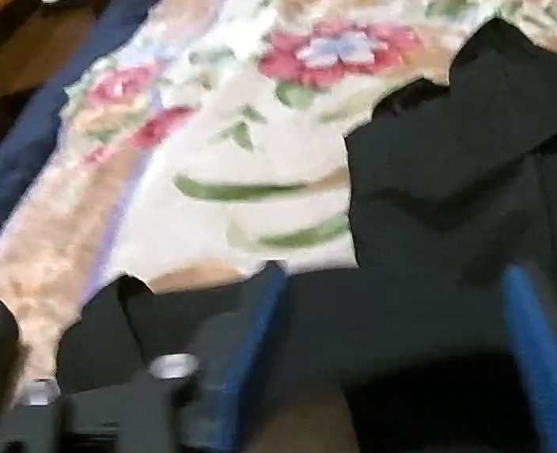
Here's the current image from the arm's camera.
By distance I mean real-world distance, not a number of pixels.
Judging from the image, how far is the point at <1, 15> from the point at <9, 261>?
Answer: 116.4 cm
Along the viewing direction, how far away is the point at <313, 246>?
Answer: 34.3 cm
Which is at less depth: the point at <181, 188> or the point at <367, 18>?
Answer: The point at <181, 188>
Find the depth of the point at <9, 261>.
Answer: 41.0 cm
